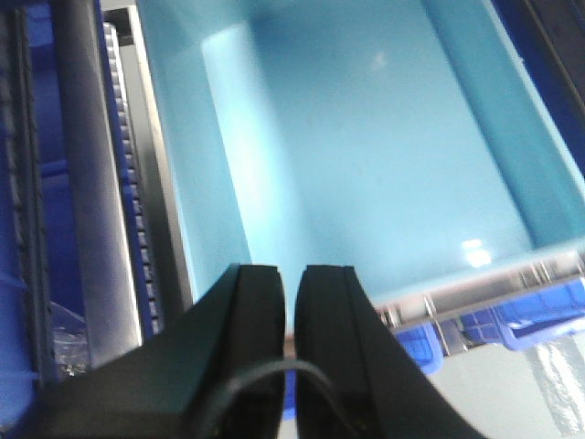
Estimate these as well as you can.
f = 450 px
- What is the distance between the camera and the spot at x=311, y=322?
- 9 centimeters
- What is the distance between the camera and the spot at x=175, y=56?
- 36 centimeters
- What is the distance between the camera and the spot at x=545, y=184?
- 32 centimeters
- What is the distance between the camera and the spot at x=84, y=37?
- 38 centimeters
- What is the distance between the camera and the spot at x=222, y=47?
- 42 centimeters
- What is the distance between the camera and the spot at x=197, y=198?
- 30 centimeters
